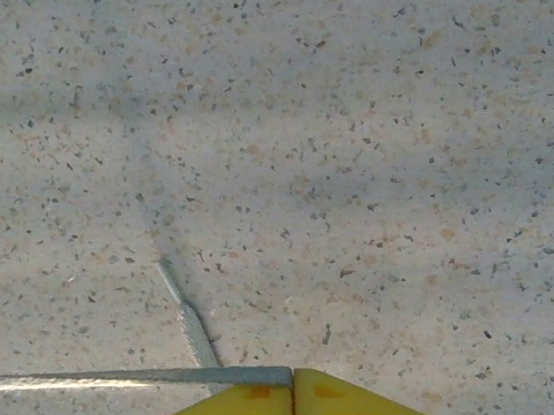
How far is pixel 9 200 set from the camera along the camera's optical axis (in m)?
0.18

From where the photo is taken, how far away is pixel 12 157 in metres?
0.18

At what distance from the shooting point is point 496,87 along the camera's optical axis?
15.8 centimetres

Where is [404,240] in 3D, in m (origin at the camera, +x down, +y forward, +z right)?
(0.012, 0.163, 0.047)

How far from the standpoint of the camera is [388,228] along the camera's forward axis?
0.16 metres

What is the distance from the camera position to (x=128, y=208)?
6.87 inches

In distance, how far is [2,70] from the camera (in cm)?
17.8

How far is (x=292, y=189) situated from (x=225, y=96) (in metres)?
0.04

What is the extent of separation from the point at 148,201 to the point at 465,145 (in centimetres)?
11.9

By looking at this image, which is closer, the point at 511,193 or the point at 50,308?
the point at 511,193

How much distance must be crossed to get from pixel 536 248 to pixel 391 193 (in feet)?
0.18

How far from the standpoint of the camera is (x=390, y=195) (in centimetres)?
16.3

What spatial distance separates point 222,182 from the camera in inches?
6.70

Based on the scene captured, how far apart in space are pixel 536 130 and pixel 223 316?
132mm

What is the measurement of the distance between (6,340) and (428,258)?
169 mm

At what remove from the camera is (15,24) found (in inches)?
6.98

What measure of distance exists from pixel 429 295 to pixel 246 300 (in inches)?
2.68

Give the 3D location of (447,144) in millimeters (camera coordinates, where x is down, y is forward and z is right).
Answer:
(-22, 161, 61)

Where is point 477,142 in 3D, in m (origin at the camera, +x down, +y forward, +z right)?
(-0.023, 0.159, 0.071)
